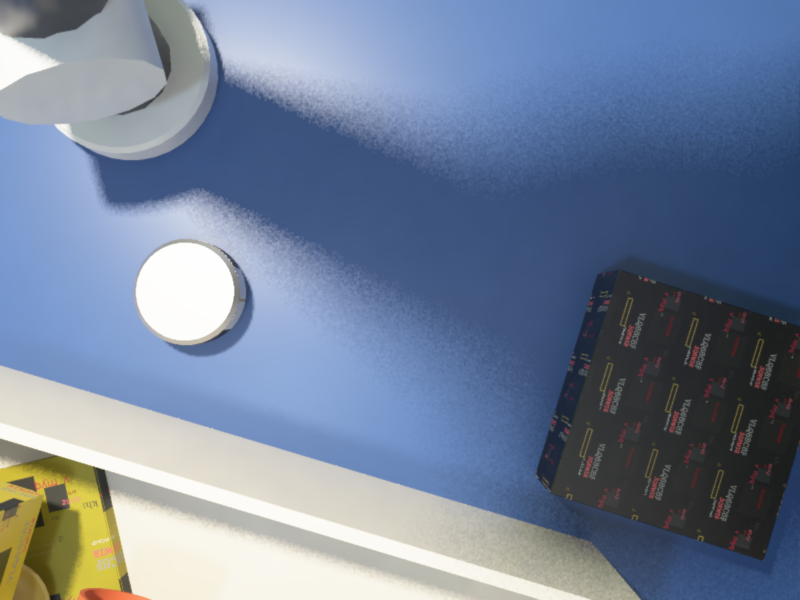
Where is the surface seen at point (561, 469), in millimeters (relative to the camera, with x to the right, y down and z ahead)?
(121, 126, 592)

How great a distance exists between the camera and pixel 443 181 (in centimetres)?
66.6

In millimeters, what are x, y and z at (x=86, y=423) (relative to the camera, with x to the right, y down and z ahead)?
(-219, 86, 555)

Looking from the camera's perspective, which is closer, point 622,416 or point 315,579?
point 622,416

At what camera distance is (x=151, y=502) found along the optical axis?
0.66 m

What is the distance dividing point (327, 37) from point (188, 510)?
1.351 feet

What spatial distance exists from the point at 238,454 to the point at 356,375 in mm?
120

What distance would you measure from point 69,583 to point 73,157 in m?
0.35

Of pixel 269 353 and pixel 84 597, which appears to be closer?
pixel 84 597

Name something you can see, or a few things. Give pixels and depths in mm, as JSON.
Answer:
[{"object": "can", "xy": [189, 292], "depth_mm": 629}]

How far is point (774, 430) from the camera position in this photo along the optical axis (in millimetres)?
593

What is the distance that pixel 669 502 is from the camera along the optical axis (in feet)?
1.94

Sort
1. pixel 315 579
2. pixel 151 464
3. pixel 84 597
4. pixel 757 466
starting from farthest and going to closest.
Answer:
pixel 315 579 → pixel 757 466 → pixel 84 597 → pixel 151 464

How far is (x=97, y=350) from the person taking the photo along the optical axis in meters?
0.66

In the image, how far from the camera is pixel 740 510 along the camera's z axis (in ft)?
1.94

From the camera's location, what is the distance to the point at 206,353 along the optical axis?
26.11 inches

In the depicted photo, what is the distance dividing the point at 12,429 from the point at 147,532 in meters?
0.20

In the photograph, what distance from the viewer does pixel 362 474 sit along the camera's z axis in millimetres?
657
